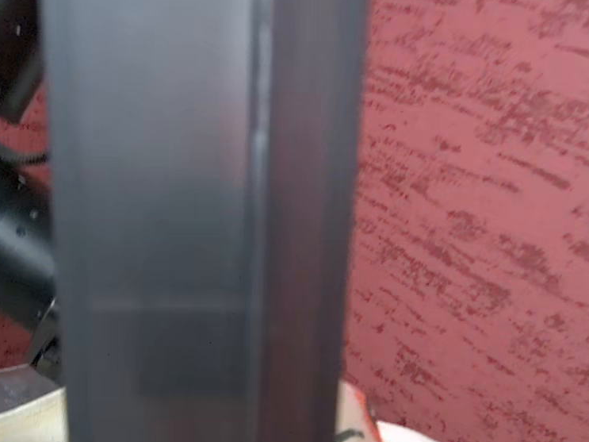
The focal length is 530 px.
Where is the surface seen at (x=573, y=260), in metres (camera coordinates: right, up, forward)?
(0.225, -0.037, 0.504)

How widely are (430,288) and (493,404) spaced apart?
118mm

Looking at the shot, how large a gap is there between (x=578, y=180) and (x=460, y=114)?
116mm

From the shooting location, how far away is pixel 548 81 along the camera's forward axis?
1.703ft

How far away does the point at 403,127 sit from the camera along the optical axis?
60.0 cm

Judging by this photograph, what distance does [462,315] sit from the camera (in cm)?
56.0

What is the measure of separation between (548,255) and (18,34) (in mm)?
457

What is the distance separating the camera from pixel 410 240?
59.4 centimetres

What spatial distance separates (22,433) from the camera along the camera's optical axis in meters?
0.206

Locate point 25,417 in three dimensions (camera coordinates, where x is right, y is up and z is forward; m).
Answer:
(-0.116, -0.079, 0.205)

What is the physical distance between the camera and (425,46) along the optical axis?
0.587 m

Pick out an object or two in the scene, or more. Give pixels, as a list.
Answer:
- long dark grey pencil case (192, 252)

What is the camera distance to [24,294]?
20.2cm

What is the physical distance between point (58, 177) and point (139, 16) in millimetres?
14

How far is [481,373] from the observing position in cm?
54.9
